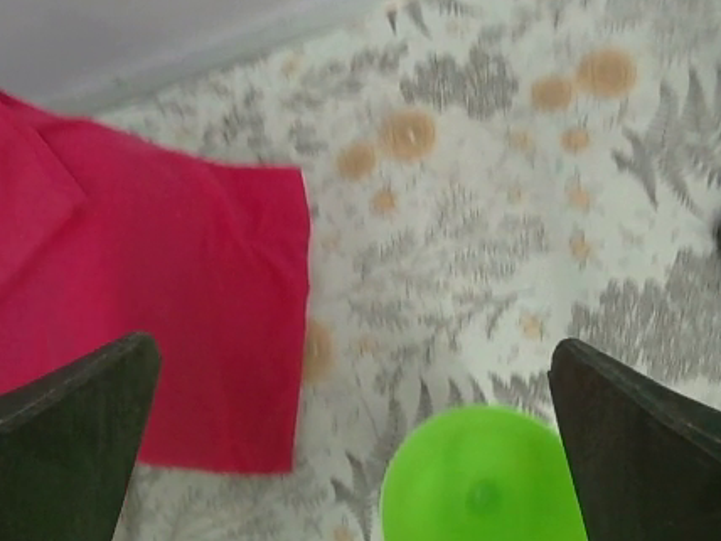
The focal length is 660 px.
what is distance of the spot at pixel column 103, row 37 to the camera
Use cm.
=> That's 49.1 cm.
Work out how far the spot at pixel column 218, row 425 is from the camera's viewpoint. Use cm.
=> It's roughly 39.6 cm from the lens.
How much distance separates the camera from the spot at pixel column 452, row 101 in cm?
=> 47.4 cm, roughly.
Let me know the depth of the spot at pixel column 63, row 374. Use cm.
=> 11.4 cm, roughly.
